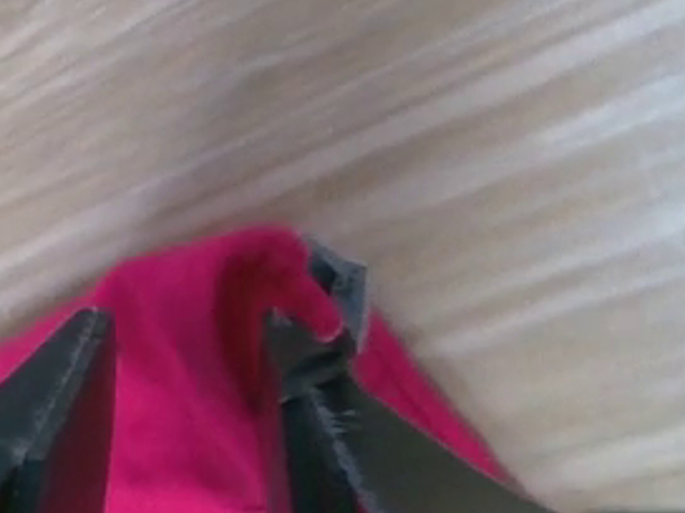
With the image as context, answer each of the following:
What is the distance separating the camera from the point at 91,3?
6.02 inches

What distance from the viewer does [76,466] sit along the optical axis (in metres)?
0.099

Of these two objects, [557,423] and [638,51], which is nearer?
[638,51]

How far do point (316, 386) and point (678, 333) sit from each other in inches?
2.55

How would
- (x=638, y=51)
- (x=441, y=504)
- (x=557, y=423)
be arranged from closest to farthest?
(x=441, y=504), (x=638, y=51), (x=557, y=423)

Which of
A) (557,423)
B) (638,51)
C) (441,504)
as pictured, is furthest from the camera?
(557,423)

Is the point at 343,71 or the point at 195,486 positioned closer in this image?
the point at 343,71

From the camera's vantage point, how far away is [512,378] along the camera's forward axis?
6.29 inches

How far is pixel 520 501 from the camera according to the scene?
0.085 meters

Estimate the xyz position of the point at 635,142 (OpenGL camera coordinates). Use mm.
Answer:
(41, 16, -145)

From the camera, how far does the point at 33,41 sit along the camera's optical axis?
157 millimetres

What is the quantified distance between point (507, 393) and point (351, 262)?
0.032 m

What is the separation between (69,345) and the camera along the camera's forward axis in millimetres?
123

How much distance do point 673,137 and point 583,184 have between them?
0.53 inches

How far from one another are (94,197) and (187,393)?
37 mm

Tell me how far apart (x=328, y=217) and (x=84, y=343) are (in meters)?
0.048

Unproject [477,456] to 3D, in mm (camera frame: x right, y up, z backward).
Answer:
(21, -32, -162)

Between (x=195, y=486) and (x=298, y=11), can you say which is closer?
(x=298, y=11)

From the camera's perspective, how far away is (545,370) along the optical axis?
0.158 meters

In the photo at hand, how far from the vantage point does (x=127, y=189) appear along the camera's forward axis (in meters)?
0.162

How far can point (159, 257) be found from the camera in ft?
0.538

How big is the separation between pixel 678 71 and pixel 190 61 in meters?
0.071

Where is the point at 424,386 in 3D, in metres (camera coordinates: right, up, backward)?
(0.012, -0.020, -0.161)
